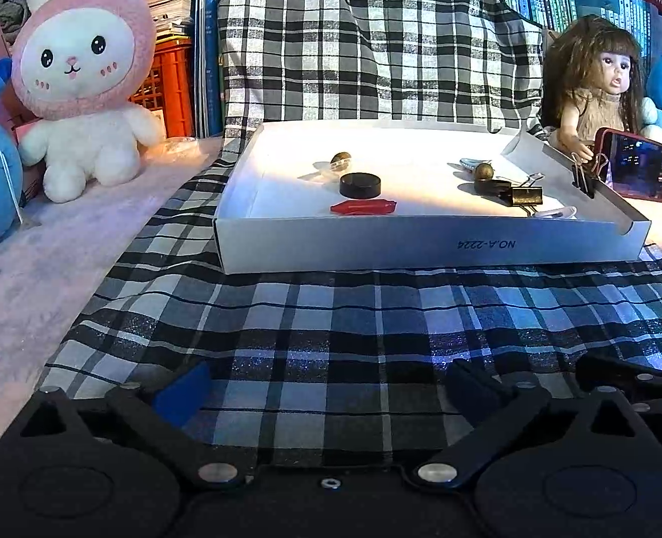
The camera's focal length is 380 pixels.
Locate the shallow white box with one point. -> <433, 252>
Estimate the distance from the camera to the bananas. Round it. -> This photo doesn't show any bananas.
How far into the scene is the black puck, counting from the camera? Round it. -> Depth: 12 inches.
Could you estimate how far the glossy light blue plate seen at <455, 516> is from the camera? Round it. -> No glossy light blue plate in view, so I can't say.
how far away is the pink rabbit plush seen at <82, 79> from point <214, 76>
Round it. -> Close to 7 inches.
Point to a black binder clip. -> <526, 194>
